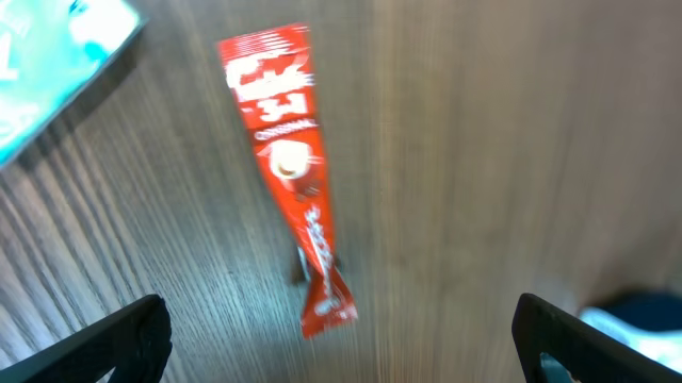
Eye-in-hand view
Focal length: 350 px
[request] How far forward of the tool tip is the teal packet at <54, 64>, along the tool axis?
[reply] 1.3 inches.
[request] How far in the gripper's pointing direction does the sachet at <293, 160> lie beyond the fingertips?
[reply] 3.2 inches.
[request] Right or left: which way to slide the gripper toward the sachet at <293, 160>?
[reply] Left.
[request] how much do i slide the jaws over and up or down so they're lined up on the teal packet at <54, 64>
[reply] Left 3.2 inches and up 2.4 inches.
[request] From the wrist camera's point of view, how high or low is the sachet at <293, 160> relative to the gripper's aim?
[reply] Up 0.6 inches.
